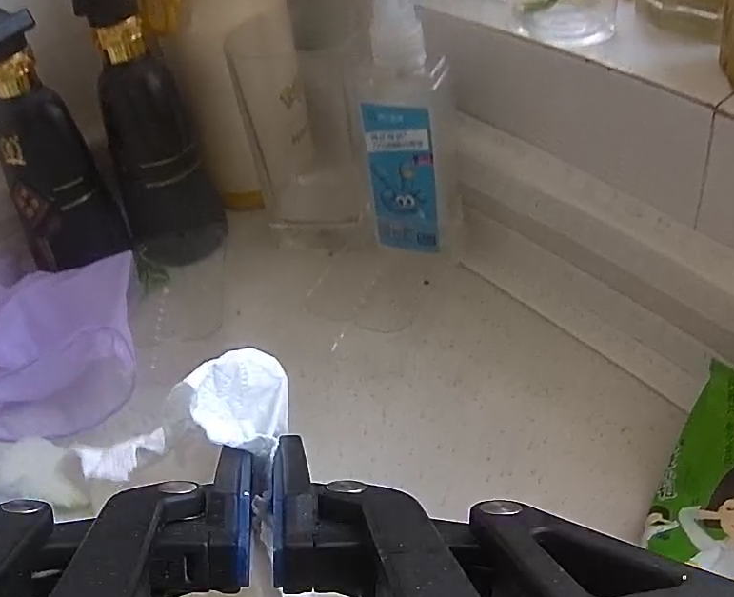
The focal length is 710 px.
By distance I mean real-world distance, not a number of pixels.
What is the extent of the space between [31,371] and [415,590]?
0.270 metres

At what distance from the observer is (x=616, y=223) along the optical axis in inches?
10.93

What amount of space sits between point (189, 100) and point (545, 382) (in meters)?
0.215

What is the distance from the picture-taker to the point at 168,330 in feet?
1.080

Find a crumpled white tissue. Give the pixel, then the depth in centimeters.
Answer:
[239, 398], 12.7 centimeters

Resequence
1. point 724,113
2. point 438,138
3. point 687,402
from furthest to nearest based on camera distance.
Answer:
point 438,138, point 687,402, point 724,113

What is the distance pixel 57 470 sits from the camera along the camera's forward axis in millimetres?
264

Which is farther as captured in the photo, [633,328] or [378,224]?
[378,224]

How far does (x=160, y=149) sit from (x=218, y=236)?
6.2 cm

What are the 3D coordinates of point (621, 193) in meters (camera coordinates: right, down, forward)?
(0.107, -0.043, 0.282)

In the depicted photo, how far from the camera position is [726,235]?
248mm

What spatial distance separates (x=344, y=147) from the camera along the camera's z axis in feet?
1.200

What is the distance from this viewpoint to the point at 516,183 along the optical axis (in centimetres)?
31.2

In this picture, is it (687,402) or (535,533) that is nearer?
(535,533)

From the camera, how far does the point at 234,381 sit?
5.08 inches

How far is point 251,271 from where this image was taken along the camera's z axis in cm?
35.4

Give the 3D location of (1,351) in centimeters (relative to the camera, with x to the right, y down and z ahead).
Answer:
(-17.1, 2.6, 30.2)

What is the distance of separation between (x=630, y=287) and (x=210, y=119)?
216 millimetres
